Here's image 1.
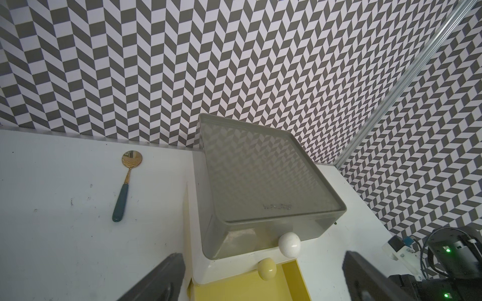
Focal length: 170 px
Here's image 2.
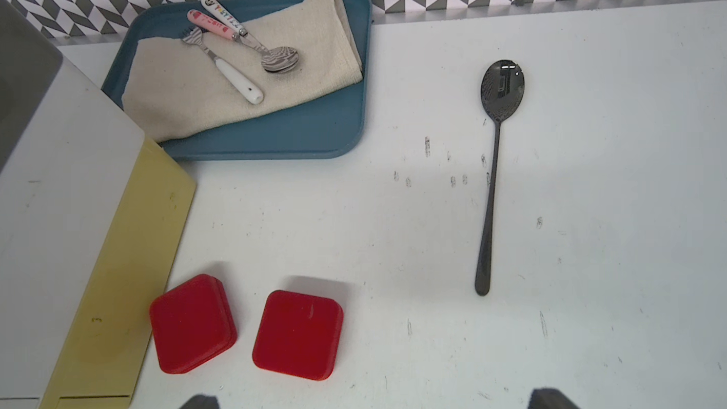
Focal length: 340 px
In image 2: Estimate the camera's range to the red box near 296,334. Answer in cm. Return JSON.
{"result_cm": 26.1}
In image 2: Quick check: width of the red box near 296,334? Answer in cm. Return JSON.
{"result_cm": 6.3}
